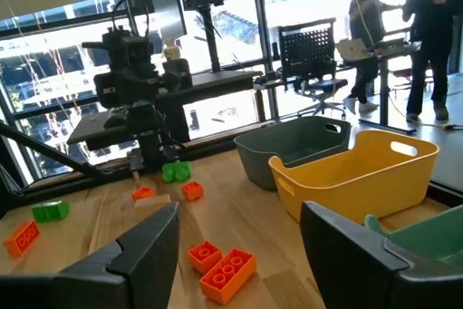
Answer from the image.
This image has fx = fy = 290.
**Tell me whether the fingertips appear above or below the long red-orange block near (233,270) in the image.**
Above

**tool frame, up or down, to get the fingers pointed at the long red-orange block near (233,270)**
Down

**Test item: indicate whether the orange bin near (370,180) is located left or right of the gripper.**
Right

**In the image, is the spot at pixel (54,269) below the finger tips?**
Yes

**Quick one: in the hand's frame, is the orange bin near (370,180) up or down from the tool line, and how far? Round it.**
Down: 8cm

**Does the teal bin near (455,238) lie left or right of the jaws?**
Right

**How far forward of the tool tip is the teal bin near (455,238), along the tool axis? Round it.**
16cm

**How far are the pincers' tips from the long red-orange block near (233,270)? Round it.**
24cm

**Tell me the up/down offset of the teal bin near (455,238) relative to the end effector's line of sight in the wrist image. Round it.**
Down: 12cm

